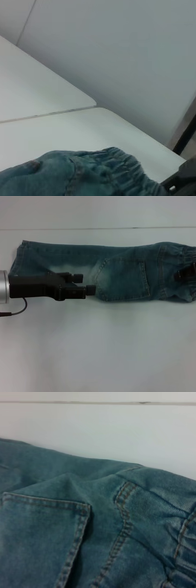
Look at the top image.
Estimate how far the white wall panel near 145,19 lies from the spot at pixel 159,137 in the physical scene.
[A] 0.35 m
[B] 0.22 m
B
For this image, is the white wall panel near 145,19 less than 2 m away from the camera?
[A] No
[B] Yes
B
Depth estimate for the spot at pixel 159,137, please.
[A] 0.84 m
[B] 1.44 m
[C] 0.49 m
A
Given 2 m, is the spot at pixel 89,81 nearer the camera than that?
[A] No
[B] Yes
B
